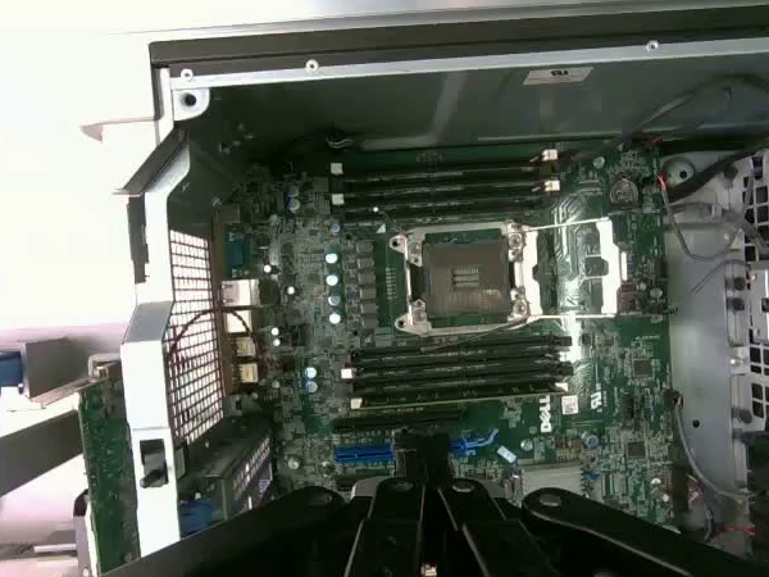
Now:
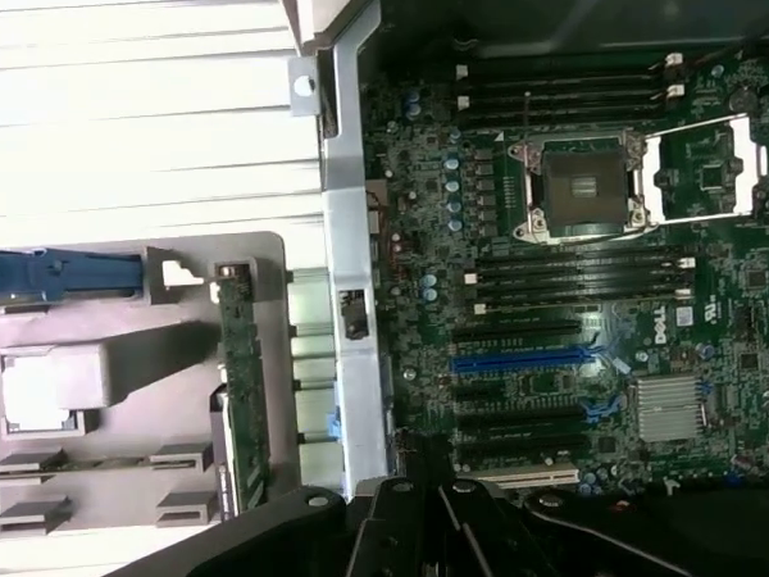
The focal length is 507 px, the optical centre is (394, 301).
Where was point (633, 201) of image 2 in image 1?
[515, 292]
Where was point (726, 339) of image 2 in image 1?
[612, 427]
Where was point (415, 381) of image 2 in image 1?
[300, 470]
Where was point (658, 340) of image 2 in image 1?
[543, 428]
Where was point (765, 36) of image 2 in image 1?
[644, 130]
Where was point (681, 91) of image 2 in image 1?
[556, 187]
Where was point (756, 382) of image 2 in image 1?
[644, 470]
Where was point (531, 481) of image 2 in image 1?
hidden
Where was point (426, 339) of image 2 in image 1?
[309, 428]
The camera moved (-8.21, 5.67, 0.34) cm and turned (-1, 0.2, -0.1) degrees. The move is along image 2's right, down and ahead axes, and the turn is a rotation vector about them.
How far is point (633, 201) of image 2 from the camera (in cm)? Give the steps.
In image 1: (515, 292)
Lens distortion: small
Without the rotation = (515, 292) rotated by (1, -0.2, 0.1) degrees = (513, 283)
Disparity in x = 513 − 633 = -120 px
Pixels from centre = 513 − 394 = 119 px
Depth = (focal length × move right − pixels from centre × move ahead) ÷ disparity = (507 × (-8.21) − 119 × 0.34) ÷ (-120) = (-4162.47 − 40.46) ÷ (-120) = -4202.93 ÷ (-120) = 35.0 cm
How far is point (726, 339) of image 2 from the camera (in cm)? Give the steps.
In image 1: (612, 427)
Lens distortion: small
Without the rotation = (612, 427) rotated by (1, -0.2, 0.1) degrees = (609, 418)
Disparity in x = 609 − 726 = -117 px
Pixels from centre = 609 − 394 = 215 px
Depth = (focal length × move right − pixels from centre × move ahead) ÷ disparity = (507 × (-8.21) − 215 × 0.34) ÷ (-117) = (-4162.47 − 73.1) ÷ (-117) = -4235.57 ÷ (-117) = 36.2 cm
